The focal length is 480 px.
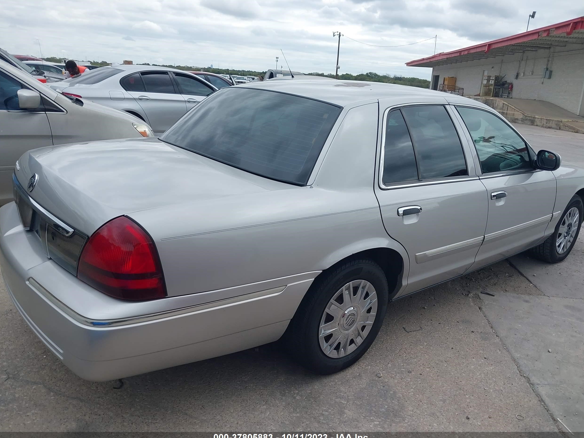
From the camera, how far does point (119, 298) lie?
1.95 m

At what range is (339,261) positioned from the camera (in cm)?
251

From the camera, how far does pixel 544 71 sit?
95.0 feet

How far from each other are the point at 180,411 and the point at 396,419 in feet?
3.63

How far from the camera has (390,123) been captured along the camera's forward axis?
2.95 meters

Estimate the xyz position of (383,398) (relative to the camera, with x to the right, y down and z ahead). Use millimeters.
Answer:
(510, 995, 2653)

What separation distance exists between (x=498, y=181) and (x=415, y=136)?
2.97 ft

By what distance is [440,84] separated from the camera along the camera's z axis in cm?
4622

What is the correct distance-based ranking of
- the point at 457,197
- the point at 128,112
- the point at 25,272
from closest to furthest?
the point at 25,272 → the point at 457,197 → the point at 128,112

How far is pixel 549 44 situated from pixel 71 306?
32.0m

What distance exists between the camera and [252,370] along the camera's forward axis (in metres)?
2.80

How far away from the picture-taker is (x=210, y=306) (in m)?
2.10

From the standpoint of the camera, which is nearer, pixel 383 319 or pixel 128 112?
pixel 383 319

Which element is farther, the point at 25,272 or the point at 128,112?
the point at 128,112

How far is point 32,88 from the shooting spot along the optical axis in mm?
4517

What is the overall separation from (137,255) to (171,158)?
0.94 metres

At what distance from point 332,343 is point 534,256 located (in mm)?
3192

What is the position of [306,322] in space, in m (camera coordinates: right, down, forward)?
(0.07, 0.54, 2.50)

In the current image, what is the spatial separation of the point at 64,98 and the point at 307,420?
3945mm

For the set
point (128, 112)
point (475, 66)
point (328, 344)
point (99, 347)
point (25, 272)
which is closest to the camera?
point (99, 347)

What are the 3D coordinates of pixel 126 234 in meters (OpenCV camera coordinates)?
(-0.67, 0.06, 1.94)

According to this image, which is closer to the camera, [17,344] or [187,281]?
[187,281]

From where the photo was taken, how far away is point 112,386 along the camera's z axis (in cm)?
255
